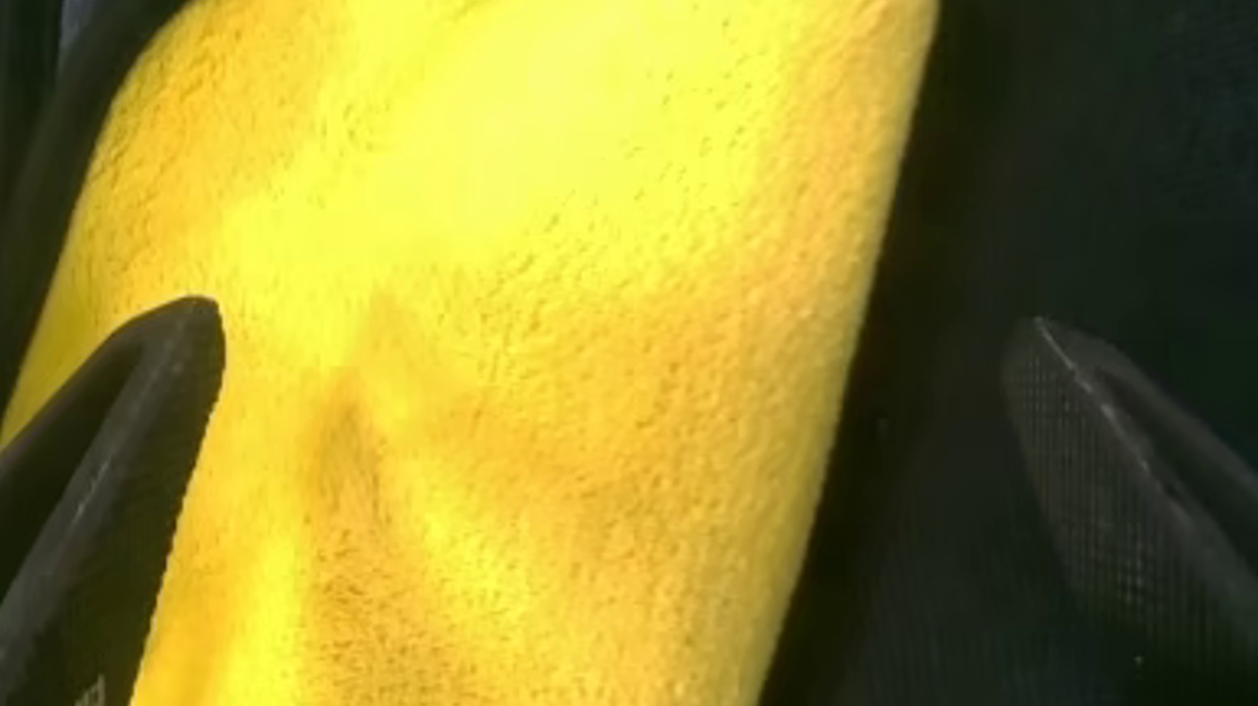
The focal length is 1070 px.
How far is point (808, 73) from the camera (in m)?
0.127
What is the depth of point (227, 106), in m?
0.151
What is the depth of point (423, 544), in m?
0.138
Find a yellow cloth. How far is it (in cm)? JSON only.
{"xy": [504, 151], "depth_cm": 13.5}
